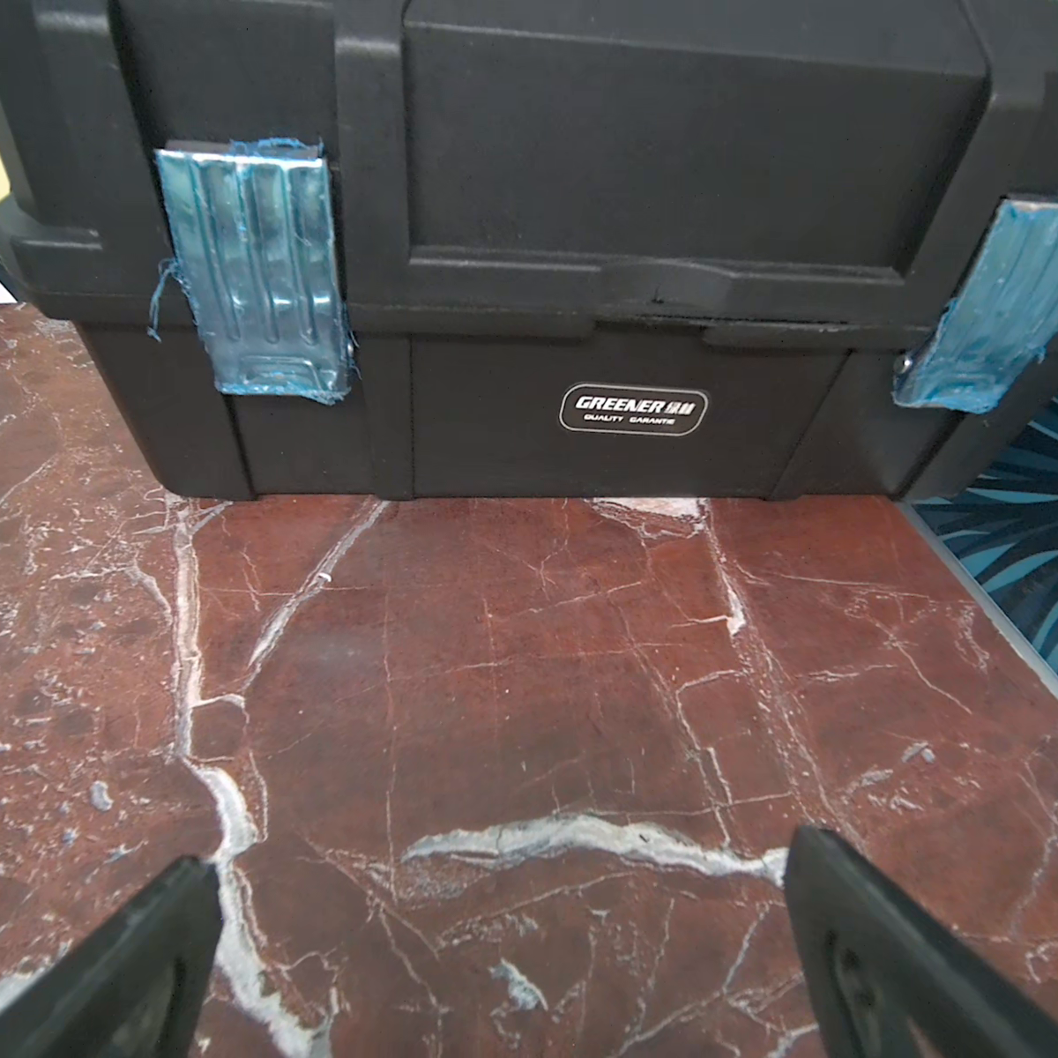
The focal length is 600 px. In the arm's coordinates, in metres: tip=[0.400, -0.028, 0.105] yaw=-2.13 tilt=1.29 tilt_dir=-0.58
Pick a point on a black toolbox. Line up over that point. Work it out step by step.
Black toolbox: pixel (671, 204)
Where the gripper would land: (481, 995)
Error right in the image ~ 0.048 m
Error up in the image ~ 0.162 m
Image right, in the arm's axes = (cos(yaw), sin(yaw)) = (cos(-2.13), sin(-2.13)) = (-0.531, -0.848)
Image up, in the arm's axes = (-sin(yaw), cos(yaw)) = (0.848, -0.531)
Move = error right * image right + error up * image up = 0.048 * (-0.531, -0.848) + 0.162 * (0.848, -0.531) = (0.112, -0.127) m
Target = tip + move = (0.400, -0.028) + (0.112, -0.127) = (0.512, -0.155) m
Distance to move = sqrt(0.112**2 + (-0.127)**2) = 0.169 m
Already lined up (within 0.02 m)? 0.169 >= 0.02, so no
